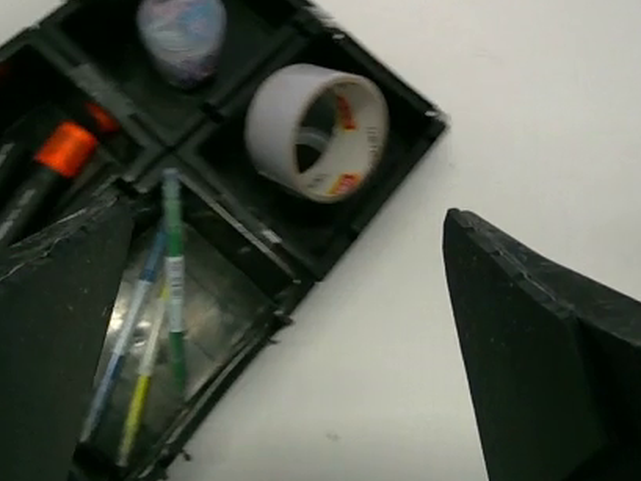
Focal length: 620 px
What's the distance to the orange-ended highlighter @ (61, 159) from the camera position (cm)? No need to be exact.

Around 41 centimetres.

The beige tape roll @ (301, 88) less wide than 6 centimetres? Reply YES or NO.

NO

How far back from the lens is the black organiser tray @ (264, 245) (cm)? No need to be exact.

Roughly 36 centimetres.

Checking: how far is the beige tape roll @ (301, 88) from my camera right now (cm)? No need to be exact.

38 centimetres.

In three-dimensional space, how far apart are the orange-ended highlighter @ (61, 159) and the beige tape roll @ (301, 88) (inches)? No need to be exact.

Around 7 inches.

